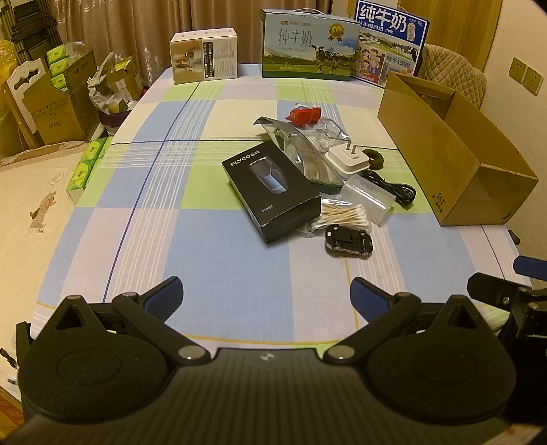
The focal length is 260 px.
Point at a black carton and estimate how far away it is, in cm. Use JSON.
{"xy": [278, 196], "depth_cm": 29.2}
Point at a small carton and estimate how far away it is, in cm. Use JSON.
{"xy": [126, 80], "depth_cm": 89.1}
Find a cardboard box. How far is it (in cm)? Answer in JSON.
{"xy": [471, 175], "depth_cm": 26.1}
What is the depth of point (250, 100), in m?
0.554
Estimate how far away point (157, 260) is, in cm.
28.8
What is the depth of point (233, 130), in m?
0.471
